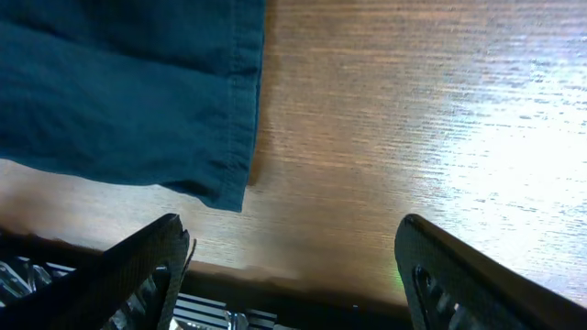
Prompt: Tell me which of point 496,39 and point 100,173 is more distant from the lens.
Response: point 100,173

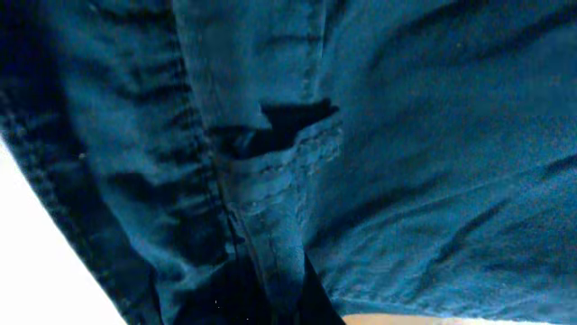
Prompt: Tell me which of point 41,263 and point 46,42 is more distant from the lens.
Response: point 41,263

